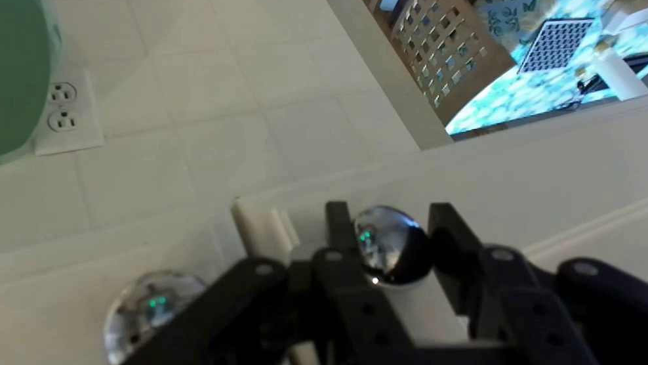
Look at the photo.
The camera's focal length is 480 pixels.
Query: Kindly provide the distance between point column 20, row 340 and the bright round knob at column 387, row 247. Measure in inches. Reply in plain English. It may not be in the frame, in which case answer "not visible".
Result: Straight line: 4.5 in.
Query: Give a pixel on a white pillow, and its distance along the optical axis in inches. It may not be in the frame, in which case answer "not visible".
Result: not visible
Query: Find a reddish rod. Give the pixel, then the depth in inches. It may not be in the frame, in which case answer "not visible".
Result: not visible
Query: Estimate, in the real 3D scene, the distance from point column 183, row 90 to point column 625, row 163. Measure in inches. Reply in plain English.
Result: Looks like 17.8 in.
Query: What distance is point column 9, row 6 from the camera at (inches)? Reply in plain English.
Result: Depth: 13.4 in.
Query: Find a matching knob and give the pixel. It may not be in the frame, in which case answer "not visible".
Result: column 147, row 313
